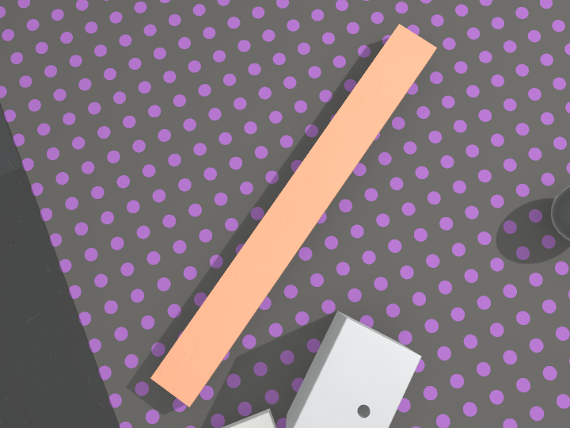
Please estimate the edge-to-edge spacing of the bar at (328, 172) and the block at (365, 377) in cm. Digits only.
4.4
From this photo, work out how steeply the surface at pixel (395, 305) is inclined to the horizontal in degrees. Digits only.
0
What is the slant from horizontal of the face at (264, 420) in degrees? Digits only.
1
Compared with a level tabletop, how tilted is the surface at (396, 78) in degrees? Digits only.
0
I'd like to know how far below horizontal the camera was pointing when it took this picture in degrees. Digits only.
83
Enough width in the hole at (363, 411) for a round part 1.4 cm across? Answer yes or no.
no
